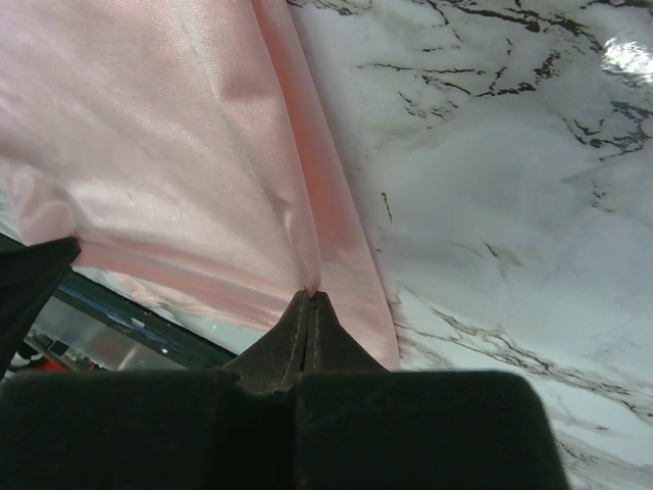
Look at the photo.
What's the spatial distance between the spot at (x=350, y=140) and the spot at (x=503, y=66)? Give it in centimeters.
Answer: 4.7 centimeters
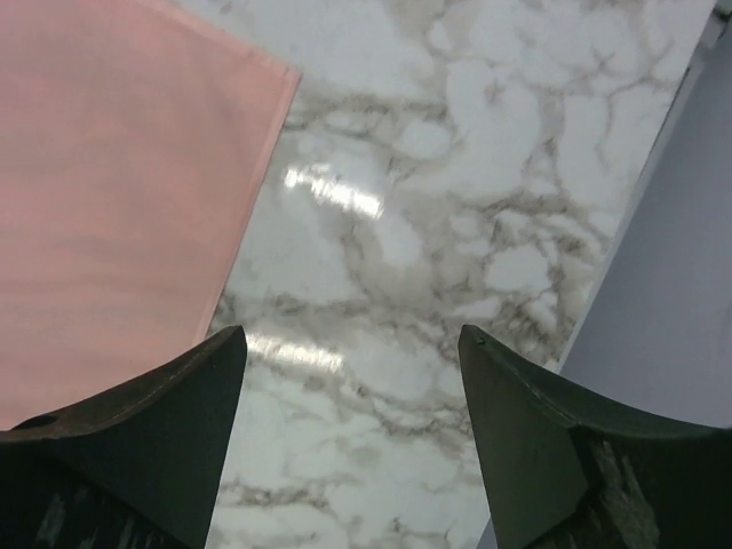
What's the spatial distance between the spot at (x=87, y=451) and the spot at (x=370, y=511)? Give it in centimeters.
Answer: 35.3 centimeters
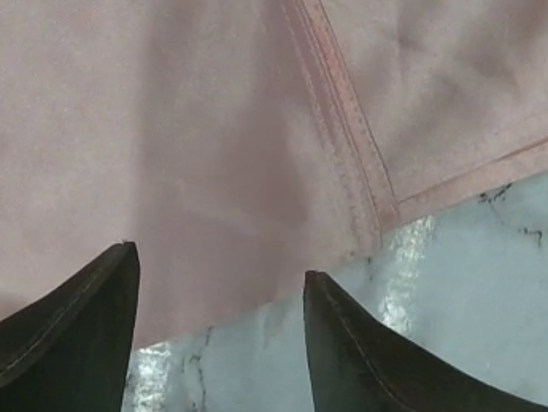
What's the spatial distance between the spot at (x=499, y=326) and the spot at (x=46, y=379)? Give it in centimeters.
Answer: 15.7 centimeters
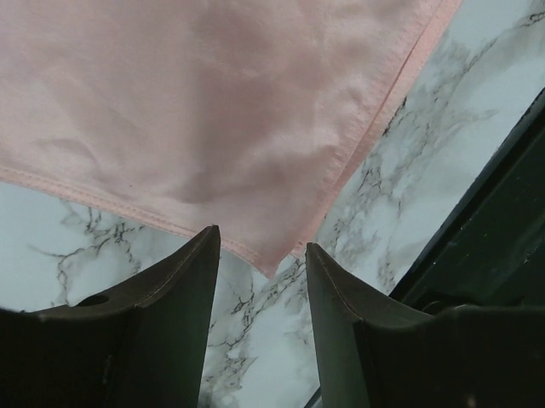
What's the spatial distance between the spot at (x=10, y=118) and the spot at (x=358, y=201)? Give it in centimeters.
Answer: 17.2 centimeters
